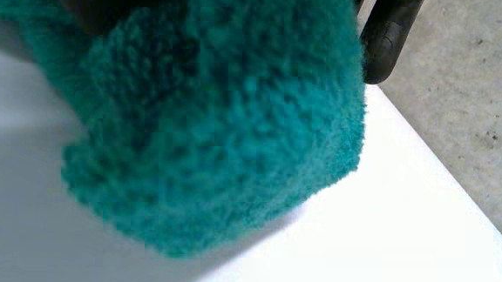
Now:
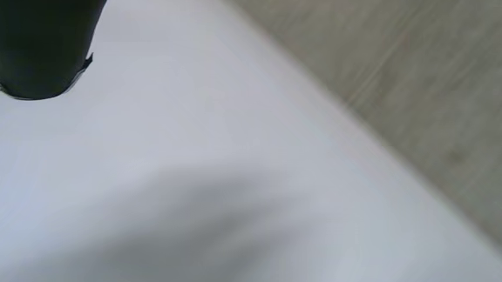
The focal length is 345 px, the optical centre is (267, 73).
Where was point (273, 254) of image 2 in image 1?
out of view
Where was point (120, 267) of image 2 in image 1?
out of view
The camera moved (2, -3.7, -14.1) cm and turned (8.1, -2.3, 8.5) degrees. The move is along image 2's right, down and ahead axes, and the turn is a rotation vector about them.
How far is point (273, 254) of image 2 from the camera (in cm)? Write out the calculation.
In image 1: out of view, so can't triangulate
Estimated depth ≈ 24.3 cm
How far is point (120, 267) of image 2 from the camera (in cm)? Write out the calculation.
In image 1: out of view, so can't triangulate
Estimated depth ≈ 17.5 cm
